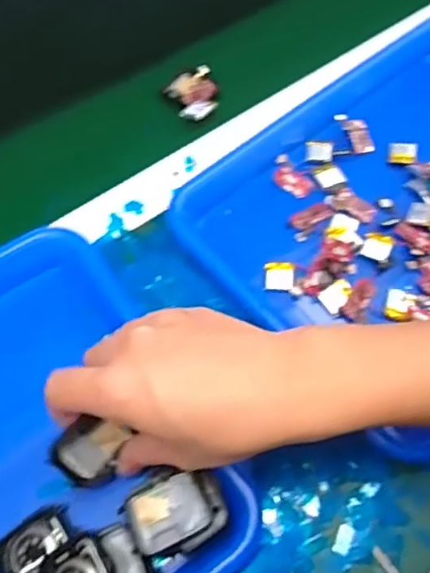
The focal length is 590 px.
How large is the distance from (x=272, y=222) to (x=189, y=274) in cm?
7.4

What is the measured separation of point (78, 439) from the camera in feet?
1.123

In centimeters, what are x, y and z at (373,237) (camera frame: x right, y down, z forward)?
(11.6, -3.6, 41.4)

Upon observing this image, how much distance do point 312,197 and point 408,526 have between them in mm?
233

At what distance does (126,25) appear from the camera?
670mm

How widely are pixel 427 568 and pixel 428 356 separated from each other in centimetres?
14.8

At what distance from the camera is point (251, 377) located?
28.8cm

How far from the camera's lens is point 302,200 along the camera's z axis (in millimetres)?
438

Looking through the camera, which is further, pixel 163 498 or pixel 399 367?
pixel 163 498

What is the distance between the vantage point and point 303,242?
0.423 meters

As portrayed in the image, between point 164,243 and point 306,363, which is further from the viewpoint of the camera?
point 164,243

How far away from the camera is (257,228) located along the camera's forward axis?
16.96 inches

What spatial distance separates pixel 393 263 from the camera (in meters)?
0.409

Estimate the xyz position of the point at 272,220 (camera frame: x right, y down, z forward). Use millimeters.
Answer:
(44, -50, 435)

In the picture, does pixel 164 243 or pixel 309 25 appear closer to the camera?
pixel 164 243

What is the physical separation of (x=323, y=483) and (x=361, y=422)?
94mm

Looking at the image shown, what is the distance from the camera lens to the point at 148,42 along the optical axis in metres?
0.687

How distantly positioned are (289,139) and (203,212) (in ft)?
0.319

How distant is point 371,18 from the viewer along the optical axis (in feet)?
1.834

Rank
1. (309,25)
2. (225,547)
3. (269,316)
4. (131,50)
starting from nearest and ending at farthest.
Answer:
(225,547) < (269,316) < (309,25) < (131,50)

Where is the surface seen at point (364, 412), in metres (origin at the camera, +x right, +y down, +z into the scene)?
(0.072, 0.059, 0.278)

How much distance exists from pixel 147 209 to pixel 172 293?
0.247 feet

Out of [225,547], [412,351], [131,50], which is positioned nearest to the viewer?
[412,351]
